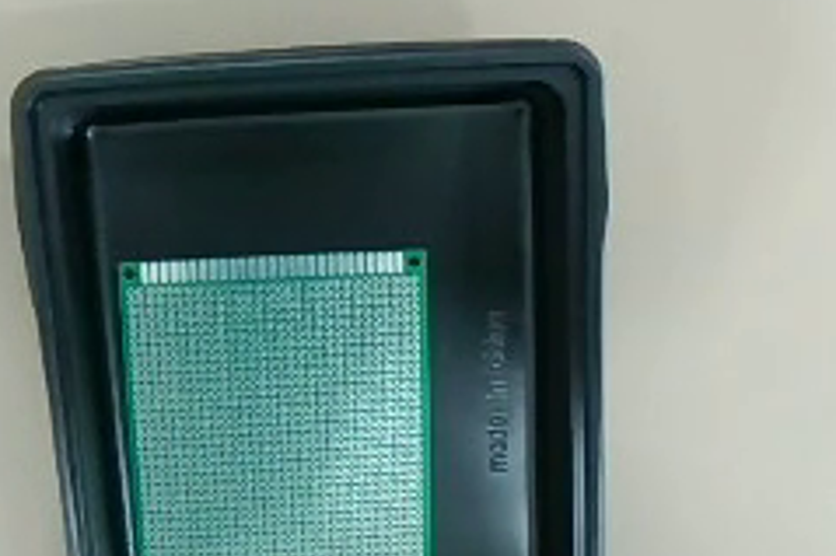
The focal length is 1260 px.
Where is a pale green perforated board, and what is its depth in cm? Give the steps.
Location: (278, 372)
Opposite edges: (134, 476), (428, 465)
Size in the image = √((428 − 134)² + (476 − 465)²) = 294 px
Real size ≈ 7.8 cm
Depth = focal length × real size / size in the image = 1260 × 7.8 / 294 = 33.4 cm
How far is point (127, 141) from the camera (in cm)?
30.8
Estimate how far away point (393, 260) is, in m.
0.319
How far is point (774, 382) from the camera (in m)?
0.336
